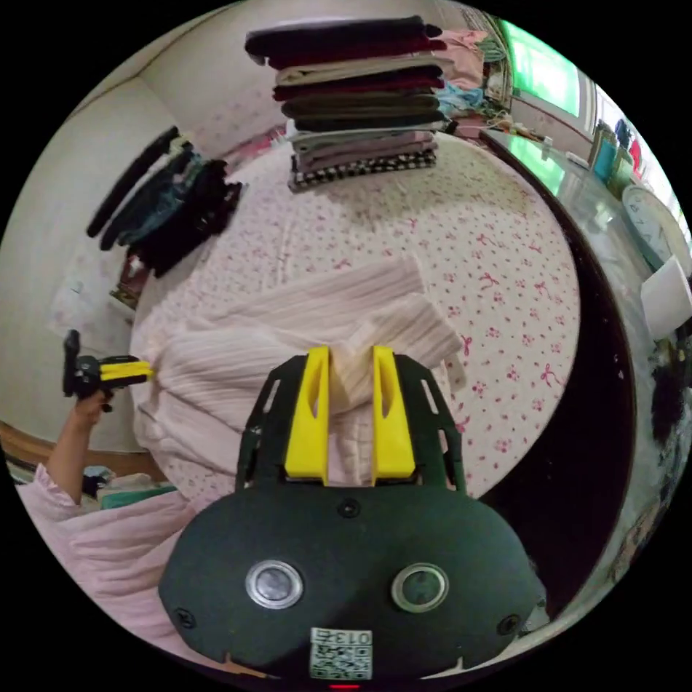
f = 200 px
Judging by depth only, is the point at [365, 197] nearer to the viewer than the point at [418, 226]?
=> No.
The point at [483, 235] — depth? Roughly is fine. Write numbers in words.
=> Two hundred eighty-two millimetres.
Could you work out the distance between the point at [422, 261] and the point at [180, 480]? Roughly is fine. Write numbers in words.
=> Six hundred twenty-six millimetres.
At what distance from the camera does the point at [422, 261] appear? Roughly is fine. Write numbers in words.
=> Two hundred ninety-four millimetres.
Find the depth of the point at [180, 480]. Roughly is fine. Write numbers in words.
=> Two hundred eighty-six millimetres.
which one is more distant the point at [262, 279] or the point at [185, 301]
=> The point at [185, 301].
